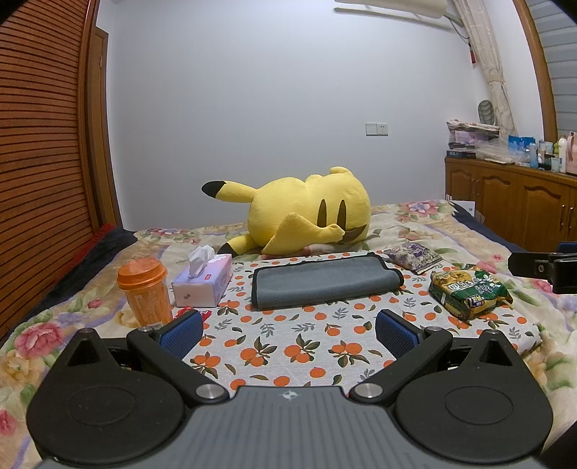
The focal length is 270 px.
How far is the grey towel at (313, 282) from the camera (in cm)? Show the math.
Real size ≈ 29.9 cm
Opposite edges: (252, 290), (399, 271)
Size in the image = √((399 − 252)² + (290 − 271)²) = 148 px
Distance = focal length × real size ÷ size in the image = 270 × 29.9 ÷ 148 = 54.5 cm
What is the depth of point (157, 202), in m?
1.779
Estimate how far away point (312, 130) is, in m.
1.691
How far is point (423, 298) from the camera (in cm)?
46.2
